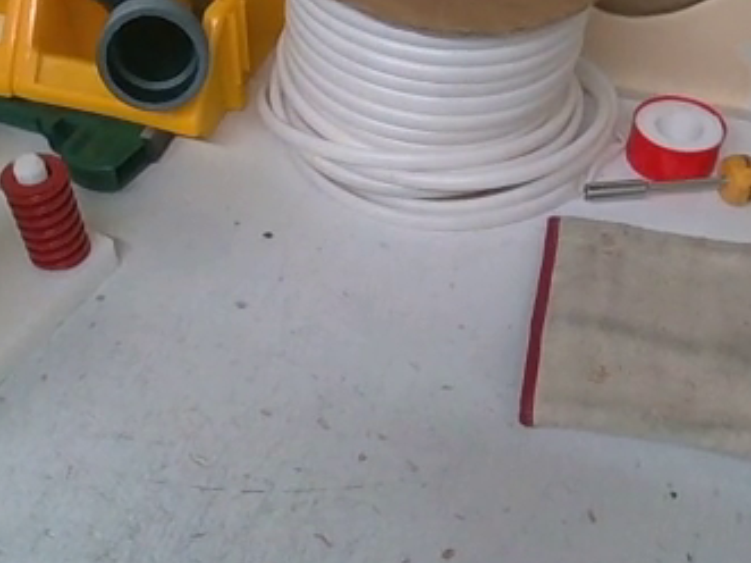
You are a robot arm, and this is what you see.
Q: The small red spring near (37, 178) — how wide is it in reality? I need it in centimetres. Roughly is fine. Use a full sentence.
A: The width across the small red spring near (37, 178) works out to 3 cm.
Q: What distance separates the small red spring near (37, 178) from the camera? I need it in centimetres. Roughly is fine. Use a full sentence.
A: The small red spring near (37, 178) sits 39 cm from the camera.
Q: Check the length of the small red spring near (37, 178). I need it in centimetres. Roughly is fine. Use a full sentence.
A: The length of the small red spring near (37, 178) is about 6 cm.
